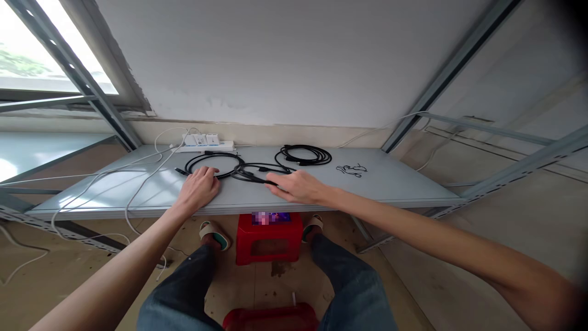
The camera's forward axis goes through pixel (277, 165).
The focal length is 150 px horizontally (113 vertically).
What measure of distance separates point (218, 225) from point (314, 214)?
674 mm

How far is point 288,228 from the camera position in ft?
2.095

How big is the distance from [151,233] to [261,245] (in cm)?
85.9

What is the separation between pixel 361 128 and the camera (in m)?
0.651

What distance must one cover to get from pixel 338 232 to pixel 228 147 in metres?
1.100

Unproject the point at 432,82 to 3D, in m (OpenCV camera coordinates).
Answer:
(0.536, -0.380, 0.504)

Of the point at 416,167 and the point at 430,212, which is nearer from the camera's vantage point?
the point at 430,212

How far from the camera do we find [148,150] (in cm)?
60.7

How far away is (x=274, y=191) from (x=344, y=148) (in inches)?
22.79

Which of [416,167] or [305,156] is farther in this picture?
[416,167]

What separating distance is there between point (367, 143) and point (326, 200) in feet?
1.959

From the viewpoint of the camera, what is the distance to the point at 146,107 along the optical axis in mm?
530

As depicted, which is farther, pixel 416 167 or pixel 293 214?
pixel 416 167

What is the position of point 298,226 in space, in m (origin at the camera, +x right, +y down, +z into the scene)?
(0.092, 0.359, 0.640)

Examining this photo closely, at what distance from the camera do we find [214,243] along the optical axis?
0.846m

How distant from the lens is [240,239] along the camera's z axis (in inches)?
24.59

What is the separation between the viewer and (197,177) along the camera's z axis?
0.359 metres

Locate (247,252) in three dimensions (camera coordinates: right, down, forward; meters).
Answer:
(-0.142, 0.550, 0.691)

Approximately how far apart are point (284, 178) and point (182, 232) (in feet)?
3.775

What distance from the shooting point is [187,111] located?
544 millimetres

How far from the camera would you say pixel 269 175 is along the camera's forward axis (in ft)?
0.880
